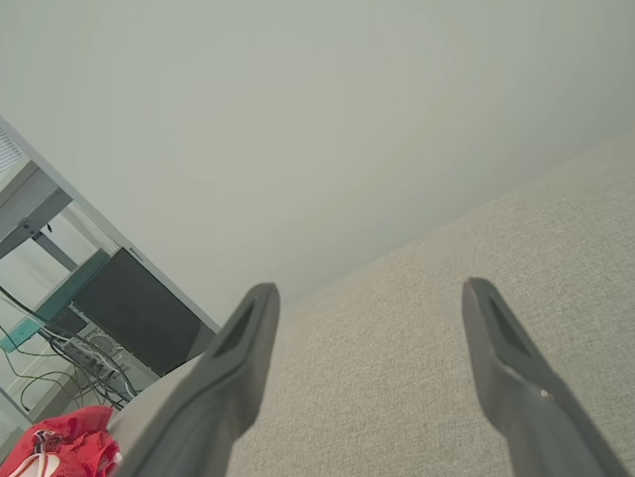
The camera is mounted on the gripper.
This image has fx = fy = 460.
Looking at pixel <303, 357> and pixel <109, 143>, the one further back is pixel <109, 143>.
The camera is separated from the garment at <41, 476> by eighteen inches.
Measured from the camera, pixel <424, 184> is twenty-nine inches away.
